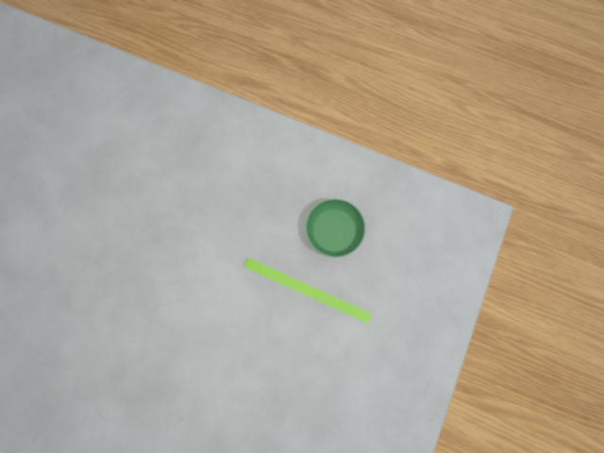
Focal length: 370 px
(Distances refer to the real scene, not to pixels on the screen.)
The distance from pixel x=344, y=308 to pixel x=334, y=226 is 8.8 cm.
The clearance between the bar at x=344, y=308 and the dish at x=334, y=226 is 3.6 cm.
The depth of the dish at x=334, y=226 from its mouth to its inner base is 1.5 cm.
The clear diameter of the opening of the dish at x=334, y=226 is 6.1 cm.
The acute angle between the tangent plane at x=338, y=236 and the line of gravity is 90°.
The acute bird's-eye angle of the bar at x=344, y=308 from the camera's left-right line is 24°.
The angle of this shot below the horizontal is 79°.
